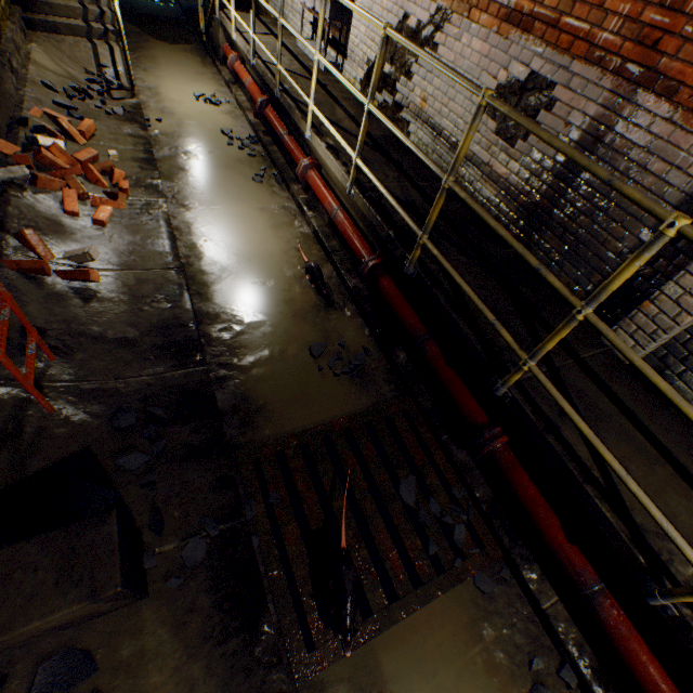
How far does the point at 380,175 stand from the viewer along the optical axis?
3830 mm

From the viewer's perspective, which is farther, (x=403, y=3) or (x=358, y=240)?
(x=403, y=3)

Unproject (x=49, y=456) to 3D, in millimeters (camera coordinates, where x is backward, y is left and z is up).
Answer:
(-2082, 1786, -660)

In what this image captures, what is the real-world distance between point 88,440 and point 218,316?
1.52 m

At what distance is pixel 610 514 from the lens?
1891 millimetres

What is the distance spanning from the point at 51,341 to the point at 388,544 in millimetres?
2839

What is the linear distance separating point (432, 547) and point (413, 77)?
204 inches

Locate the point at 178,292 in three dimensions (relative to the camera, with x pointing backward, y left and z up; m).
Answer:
(-3.31, 1.61, 0.51)

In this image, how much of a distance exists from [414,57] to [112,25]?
546cm

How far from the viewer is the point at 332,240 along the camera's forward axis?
4.36 m

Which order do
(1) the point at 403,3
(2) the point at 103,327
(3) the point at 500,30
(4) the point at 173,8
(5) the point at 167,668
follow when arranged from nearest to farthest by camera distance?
1. (5) the point at 167,668
2. (2) the point at 103,327
3. (3) the point at 500,30
4. (1) the point at 403,3
5. (4) the point at 173,8

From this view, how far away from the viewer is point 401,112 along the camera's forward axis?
15.3ft

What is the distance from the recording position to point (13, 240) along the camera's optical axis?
9.37ft

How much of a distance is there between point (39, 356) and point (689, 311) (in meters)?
4.42

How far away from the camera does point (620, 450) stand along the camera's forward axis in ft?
7.14

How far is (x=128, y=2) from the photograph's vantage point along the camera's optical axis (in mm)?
9172

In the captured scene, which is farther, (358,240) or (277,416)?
(358,240)

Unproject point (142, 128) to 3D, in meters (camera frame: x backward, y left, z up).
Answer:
(-5.09, 3.00, 3.20)

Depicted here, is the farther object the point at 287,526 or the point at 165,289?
the point at 165,289

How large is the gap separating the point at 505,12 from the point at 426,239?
243 cm

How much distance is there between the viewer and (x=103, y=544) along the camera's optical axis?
61.8 inches

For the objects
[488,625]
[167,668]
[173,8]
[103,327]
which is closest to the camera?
[167,668]

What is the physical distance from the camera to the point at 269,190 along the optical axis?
5016 millimetres
